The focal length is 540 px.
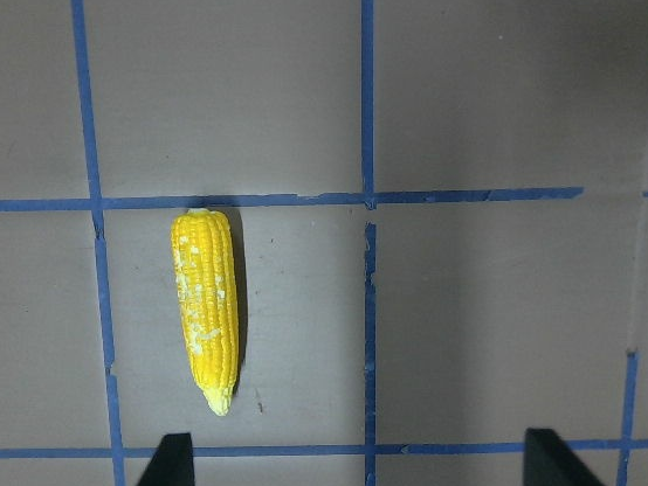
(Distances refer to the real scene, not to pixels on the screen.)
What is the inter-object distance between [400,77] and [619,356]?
12.63 inches

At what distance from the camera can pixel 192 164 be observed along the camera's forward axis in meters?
0.465

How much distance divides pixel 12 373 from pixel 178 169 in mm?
247

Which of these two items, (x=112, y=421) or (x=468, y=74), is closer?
(x=468, y=74)

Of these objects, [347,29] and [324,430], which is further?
[324,430]

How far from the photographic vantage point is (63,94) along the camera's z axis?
1.487 feet

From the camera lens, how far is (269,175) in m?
0.467

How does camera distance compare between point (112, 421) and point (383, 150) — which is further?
point (112, 421)

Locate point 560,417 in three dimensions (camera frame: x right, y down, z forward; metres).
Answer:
(0.221, 0.163, 0.509)

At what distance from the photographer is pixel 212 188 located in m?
0.469

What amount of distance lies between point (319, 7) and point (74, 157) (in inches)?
9.55

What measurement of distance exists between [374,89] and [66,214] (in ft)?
0.944

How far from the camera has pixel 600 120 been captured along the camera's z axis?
1.522 feet

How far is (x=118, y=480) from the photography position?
1.686ft

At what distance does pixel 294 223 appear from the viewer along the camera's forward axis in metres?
0.475

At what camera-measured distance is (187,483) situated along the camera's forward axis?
140mm

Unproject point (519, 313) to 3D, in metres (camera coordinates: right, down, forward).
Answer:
(0.176, 0.064, 0.491)

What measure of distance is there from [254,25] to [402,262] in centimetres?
23.6

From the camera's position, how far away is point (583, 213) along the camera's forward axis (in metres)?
0.477

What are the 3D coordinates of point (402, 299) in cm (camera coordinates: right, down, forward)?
(7.1, 5.1, 48.7)

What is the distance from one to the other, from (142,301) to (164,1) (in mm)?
256
